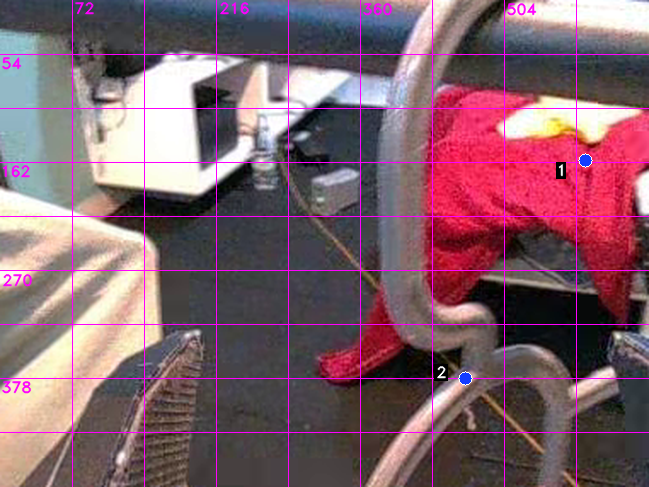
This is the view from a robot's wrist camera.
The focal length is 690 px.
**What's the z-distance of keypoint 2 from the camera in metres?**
It's roughly 0.171 meters from the lens.

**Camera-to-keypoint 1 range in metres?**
1.275 meters, roughly.

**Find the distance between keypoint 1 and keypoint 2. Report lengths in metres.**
My estimate is 1.208 meters.

